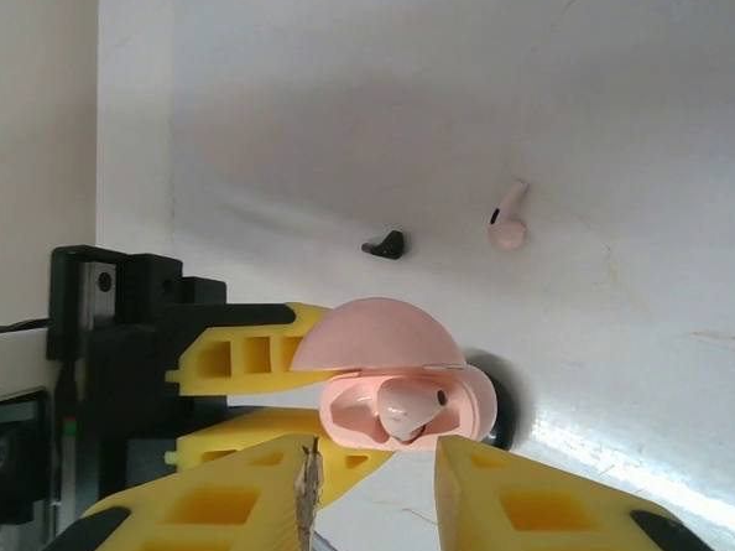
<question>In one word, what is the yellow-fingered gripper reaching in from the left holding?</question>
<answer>Case</answer>
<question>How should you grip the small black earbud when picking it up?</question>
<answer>Gently, without squeezing hard</answer>
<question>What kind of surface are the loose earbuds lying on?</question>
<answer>They are lying on a smooth, whitish surface with faint marks.</answer>
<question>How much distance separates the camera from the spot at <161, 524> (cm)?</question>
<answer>About 6.0 centimetres</answer>
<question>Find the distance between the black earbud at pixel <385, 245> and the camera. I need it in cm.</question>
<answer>About 27.2 centimetres</answer>
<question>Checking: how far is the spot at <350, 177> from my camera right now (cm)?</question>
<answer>About 30.2 centimetres</answer>
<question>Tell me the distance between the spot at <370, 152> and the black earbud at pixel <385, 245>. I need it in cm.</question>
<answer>About 5.9 centimetres</answer>
